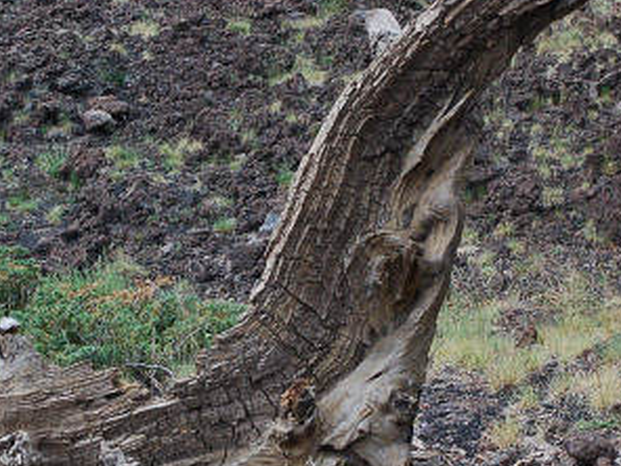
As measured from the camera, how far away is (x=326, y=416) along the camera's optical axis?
11.8 ft

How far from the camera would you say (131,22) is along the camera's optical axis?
1547 cm

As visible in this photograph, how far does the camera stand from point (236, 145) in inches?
524

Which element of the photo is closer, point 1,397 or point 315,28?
point 1,397

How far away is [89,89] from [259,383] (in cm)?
1124

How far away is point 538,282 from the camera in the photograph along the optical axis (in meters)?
10.3

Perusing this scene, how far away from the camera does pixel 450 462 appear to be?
5.92 metres

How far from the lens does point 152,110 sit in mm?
14059

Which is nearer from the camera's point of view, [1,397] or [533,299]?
[1,397]

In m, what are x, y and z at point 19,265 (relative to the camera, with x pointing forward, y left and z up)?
(8.61, 2.13, -0.24)

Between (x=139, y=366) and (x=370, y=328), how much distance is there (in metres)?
3.36

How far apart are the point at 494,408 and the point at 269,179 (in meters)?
5.98

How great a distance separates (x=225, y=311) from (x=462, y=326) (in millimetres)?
1921

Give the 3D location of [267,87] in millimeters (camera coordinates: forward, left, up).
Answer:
(14144, 516, 1736)

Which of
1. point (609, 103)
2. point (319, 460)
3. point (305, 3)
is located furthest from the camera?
point (305, 3)

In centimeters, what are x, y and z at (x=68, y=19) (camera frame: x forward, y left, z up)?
(1567, 321, 281)

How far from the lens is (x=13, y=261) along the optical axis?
28.7 ft

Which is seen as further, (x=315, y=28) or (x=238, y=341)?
(x=315, y=28)

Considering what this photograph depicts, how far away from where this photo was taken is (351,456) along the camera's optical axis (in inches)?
138

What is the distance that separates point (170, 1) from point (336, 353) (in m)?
12.8

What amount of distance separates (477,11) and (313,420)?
1.34 m

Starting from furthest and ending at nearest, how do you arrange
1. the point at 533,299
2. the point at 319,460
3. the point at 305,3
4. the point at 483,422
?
the point at 305,3 → the point at 533,299 → the point at 483,422 → the point at 319,460

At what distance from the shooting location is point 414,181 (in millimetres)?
3765
